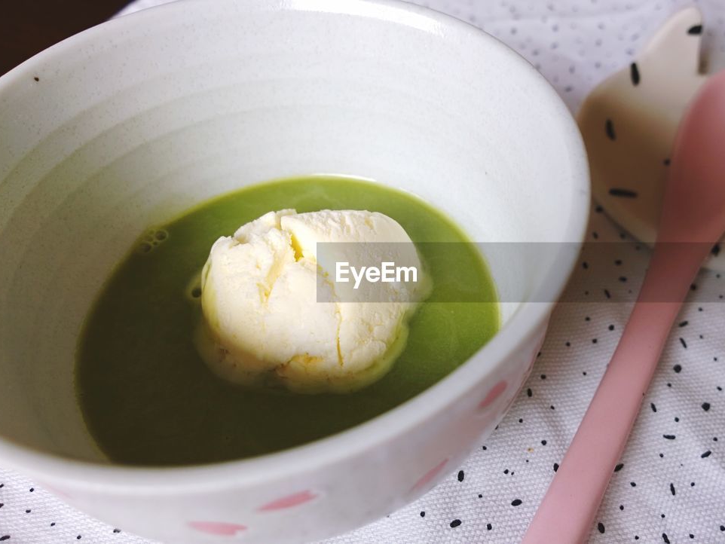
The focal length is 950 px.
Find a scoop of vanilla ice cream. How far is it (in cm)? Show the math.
Pixel: (308, 300)
Edge pixels: (198, 329), (423, 275)
Span in pixels = sqrt((423 - 198)^2 + (329 - 275)^2) = 231 px
Real span: about 5.0 cm
Distance = focal length * real span / span in pixels = 950 * 5.0 / 231 = 20.6 cm
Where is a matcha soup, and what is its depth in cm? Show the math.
Pixel: (229, 417)
Edge pixels: (78, 388), (486, 266)
Span in pixels = sqrt((486 - 78)^2 + (388 - 266)^2) = 426 px
Real span: about 9.4 cm
Distance = focal length * real span / span in pixels = 950 * 9.4 / 426 = 21.0 cm
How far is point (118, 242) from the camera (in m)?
0.226
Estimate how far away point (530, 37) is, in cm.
29.5
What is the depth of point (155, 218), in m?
0.233
